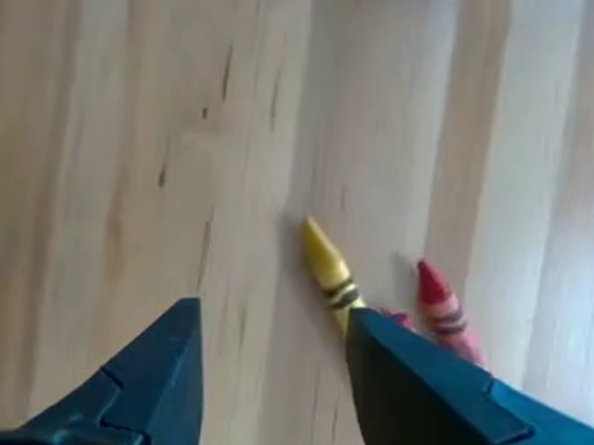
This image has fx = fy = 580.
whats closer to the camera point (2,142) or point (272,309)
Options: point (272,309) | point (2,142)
point (2,142)
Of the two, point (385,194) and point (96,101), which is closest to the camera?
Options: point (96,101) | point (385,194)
point (96,101)
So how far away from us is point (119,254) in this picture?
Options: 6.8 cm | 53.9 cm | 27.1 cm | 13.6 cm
13.6 cm
